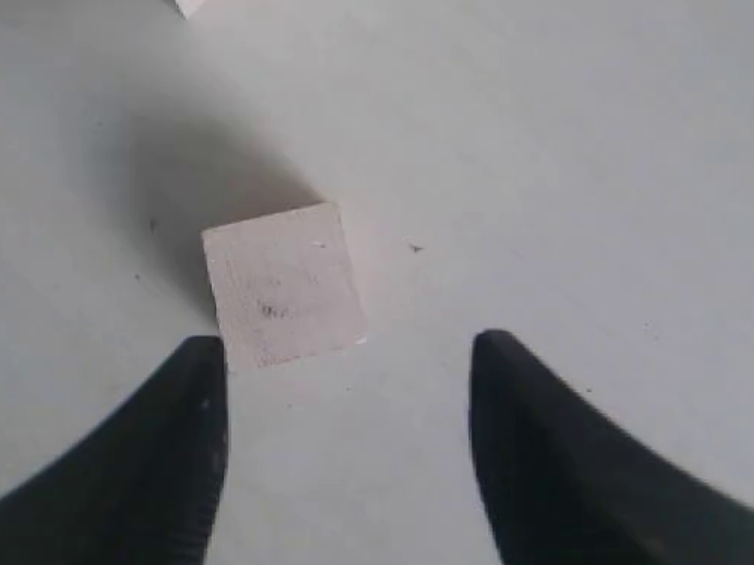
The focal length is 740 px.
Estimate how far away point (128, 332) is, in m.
0.238
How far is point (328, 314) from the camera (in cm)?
20.1
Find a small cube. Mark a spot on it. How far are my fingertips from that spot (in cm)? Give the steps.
Where the fingertips would meet: at (349, 391), depth ≈ 12.0 cm
Small cube: at (280, 268), depth ≈ 20.1 cm
Forward = object depth − fingertip depth = 20.1 − 12.0 = 8.1 cm
Right of the fingertips ≈ -1.8 cm
Down from the fingertips ≈ -1.1 cm
Distance = √(forward² + right² + down²) = √(8.1² + (-1.8)² + (-1.1)²) = 8.4 cm
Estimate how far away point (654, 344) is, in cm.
24.4
